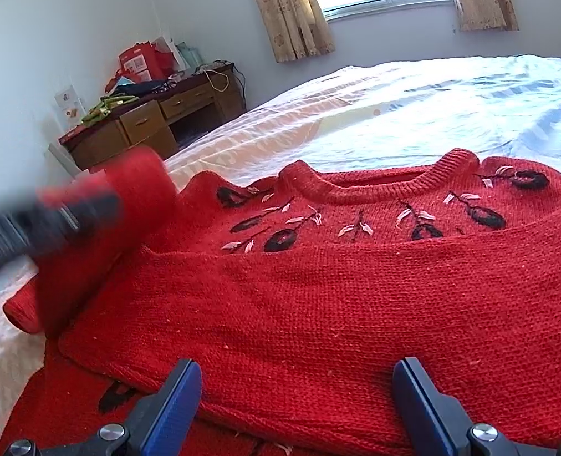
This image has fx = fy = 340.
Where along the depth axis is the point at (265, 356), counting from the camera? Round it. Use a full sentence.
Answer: The point at (265, 356) appears at a camera distance of 14 cm.
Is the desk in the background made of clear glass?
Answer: No, it looks like brown wood.
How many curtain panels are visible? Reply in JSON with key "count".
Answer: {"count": 2}
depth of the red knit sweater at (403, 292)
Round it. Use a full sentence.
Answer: The red knit sweater at (403, 292) appears at a camera distance of 14 cm.
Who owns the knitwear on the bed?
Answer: Can't tell from the photo.
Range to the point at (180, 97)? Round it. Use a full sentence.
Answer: Measured from the camera, the point at (180, 97) is 188 cm away.
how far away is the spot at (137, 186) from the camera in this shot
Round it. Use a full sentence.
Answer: The camera is separated from the spot at (137, 186) by 21 cm.
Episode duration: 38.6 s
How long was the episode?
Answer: 38.6 s
